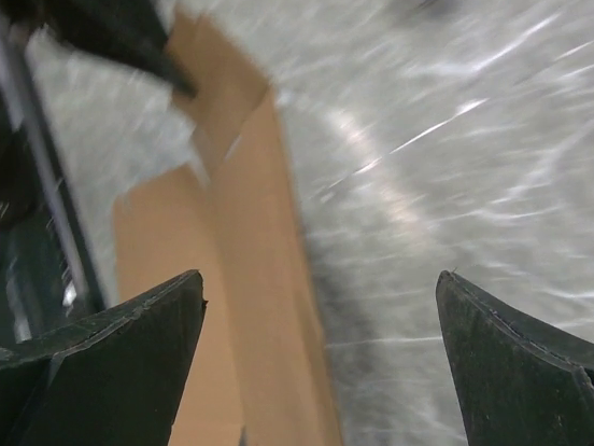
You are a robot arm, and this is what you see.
How far away from the viewer does the box near [272, 304] sit? I need it in m. Number only. 0.22
how far is the box near [272, 304] off the gripper centerline, left or right? I need it in m. 0.03 left
